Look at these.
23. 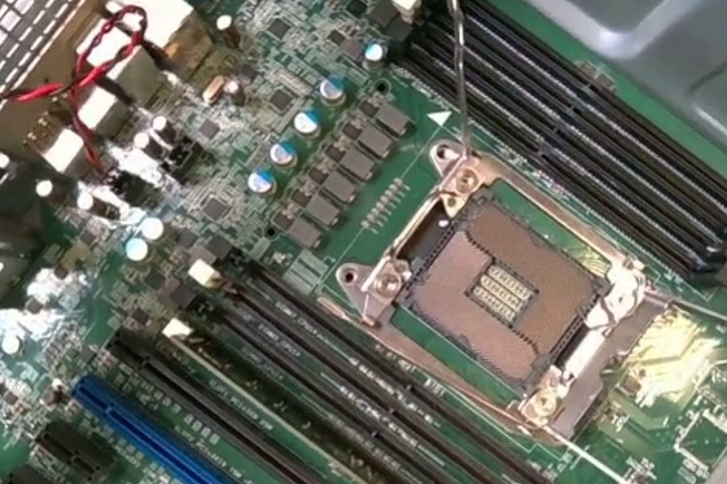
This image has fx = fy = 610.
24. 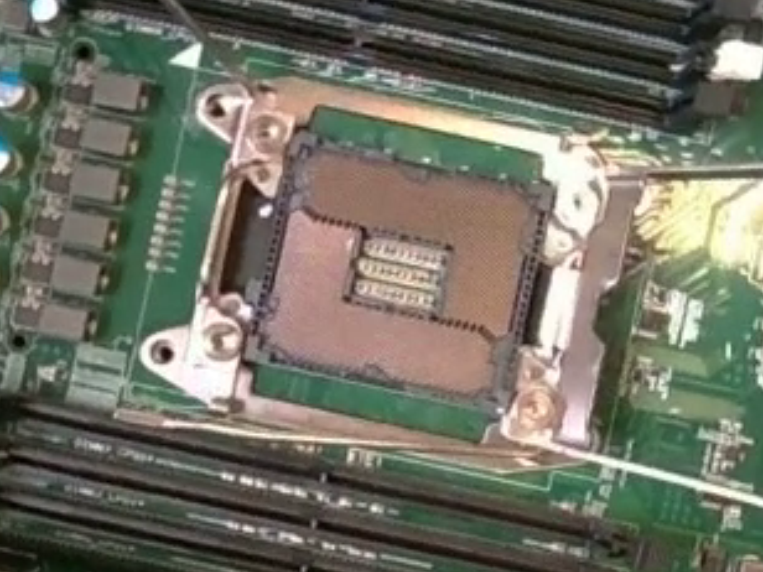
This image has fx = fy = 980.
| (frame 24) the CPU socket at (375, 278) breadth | 59 mm |
